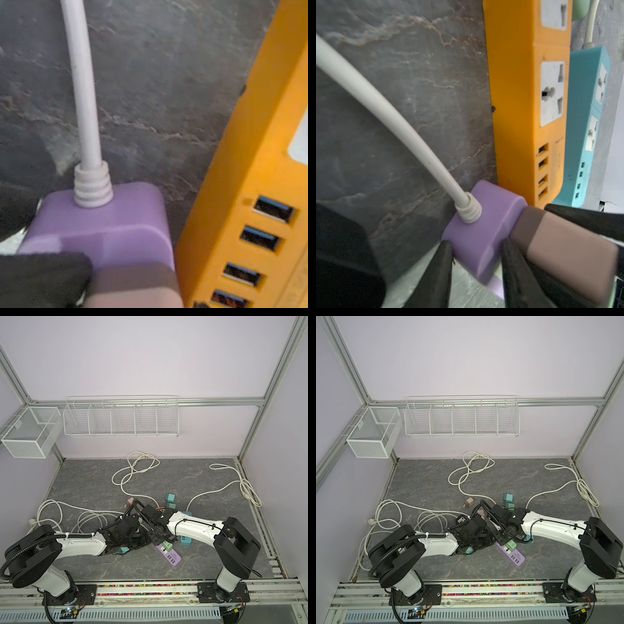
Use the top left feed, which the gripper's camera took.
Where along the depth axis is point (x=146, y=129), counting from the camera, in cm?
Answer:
~12.1 cm.
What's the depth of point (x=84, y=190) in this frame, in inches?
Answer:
~4.3 in.
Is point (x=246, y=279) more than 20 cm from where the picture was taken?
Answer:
No.
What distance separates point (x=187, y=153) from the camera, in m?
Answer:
~0.124 m.
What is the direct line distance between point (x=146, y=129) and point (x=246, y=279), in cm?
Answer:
~5.7 cm.
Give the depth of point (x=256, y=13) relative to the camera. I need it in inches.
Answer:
~4.4 in.
